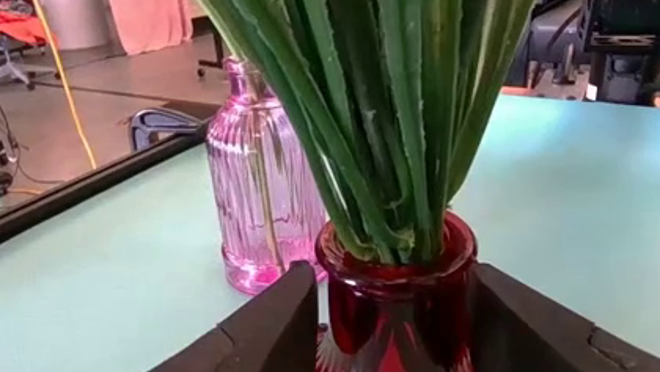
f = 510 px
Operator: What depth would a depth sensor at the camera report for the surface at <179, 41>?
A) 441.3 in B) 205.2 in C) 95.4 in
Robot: B
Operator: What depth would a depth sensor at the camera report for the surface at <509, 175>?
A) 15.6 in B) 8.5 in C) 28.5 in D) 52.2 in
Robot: A
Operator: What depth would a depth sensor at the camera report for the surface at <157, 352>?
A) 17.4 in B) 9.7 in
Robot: B
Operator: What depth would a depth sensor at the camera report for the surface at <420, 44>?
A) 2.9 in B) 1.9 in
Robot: A
